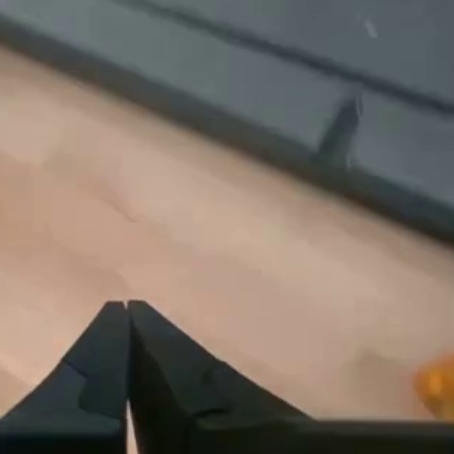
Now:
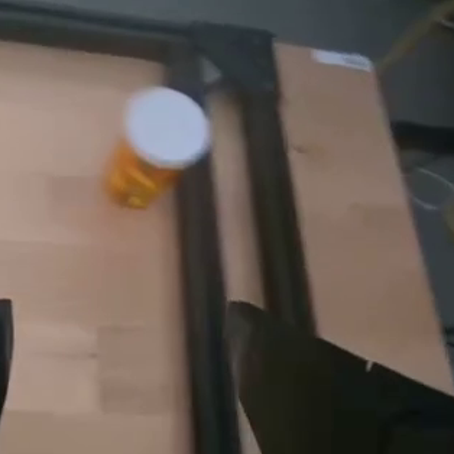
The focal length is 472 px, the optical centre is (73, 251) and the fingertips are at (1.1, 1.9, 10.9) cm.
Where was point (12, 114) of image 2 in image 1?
[343, 275]
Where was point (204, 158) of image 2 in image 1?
out of view
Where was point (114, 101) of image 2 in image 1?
out of view
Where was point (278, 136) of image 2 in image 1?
out of view
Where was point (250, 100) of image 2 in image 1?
out of view
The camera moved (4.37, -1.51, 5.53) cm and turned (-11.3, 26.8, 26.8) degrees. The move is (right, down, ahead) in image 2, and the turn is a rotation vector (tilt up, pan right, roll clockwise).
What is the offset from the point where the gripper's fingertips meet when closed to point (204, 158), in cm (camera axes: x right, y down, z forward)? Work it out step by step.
Match in image 1: out of view, so can't triangulate
Estimated depth ≈ 30.3 cm
Right of the camera = (x - centre x) × depth / focal length = (204 - 73) × 30.3 / 472 = 8.4 cm
Down from the camera = (y - centre y) × depth / focal length = (158 - 251) × 30.3 / 472 = -6.0 cm
From the fingertips = (right, down, depth) - fingertips = (8.4, -6.0, 30.3) - (1.1, 1.9, 10.9) = (7.3, -7.9, 19.4) cm
Between the fingers? no
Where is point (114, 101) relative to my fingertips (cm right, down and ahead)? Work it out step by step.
Match in image 1: out of view, so can't triangulate
Estimated depth ≈ 32.4 cm
Right of the camera = (x - centre x) × depth / focal length = (114 - 73) × 32.4 / 472 = 2.8 cm
Down from the camera = (y - centre y) × depth / focal length = (101 - 251) × 32.4 / 472 = -10.3 cm
From the fingertips = (right, down, depth) - fingertips = (2.8, -10.3, 32.4) - (1.1, 1.9, 10.9) = (1.7, -12.2, 21.5) cm
Between the fingers? no
